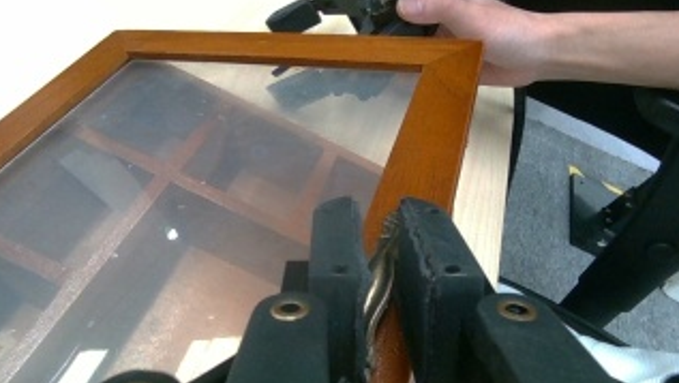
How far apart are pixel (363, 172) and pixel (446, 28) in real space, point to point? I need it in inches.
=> about 7.1 in
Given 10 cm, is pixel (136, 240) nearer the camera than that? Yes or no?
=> no
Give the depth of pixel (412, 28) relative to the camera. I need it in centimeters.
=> about 31.3 cm
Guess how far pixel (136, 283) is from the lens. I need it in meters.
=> about 0.162 m
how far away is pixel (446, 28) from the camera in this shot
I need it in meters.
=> about 0.322 m
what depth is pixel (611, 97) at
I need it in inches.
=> about 57.1 in
